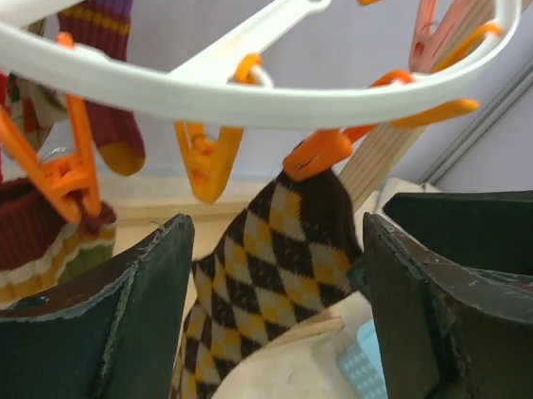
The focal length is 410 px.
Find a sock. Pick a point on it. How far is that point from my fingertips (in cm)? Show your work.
Where the fingertips would meet: at (278, 224), depth ≈ 14.9 cm
Sock: at (269, 279), depth ≈ 23.9 cm
Forward = object depth - fingertip depth = 23.9 - 14.9 = 9.0 cm
Right of the fingertips ≈ -0.5 cm
Down from the fingertips ≈ 4.4 cm
Distance = sqrt(forward^2 + right^2 + down^2) = sqrt(9.0^2 + (-0.5)^2 + 4.4^2) = 10.0 cm
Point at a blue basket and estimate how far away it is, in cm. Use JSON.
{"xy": [359, 361], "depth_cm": 53.8}
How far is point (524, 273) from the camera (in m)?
0.190
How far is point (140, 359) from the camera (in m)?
0.094
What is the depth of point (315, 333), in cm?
54.3
